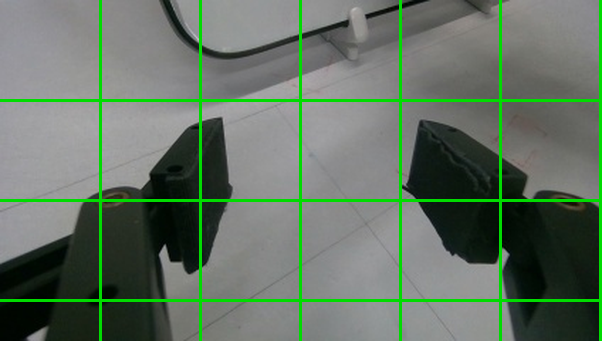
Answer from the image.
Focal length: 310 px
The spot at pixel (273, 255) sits 5.8 inches from the camera.
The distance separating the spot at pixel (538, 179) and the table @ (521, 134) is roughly 1.5 inches.
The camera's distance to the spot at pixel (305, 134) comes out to 7.4 inches.
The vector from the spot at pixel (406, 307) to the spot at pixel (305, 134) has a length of 4.2 inches.
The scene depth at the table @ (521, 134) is 8.4 inches.
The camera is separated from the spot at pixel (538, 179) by 7.6 inches.
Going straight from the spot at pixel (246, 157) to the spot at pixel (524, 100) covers 8.5 inches.
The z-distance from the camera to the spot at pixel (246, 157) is 6.9 inches.
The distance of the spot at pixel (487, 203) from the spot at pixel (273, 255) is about 3.9 inches.
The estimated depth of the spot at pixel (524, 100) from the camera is 9.2 inches.
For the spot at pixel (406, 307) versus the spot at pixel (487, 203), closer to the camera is the spot at pixel (487, 203).
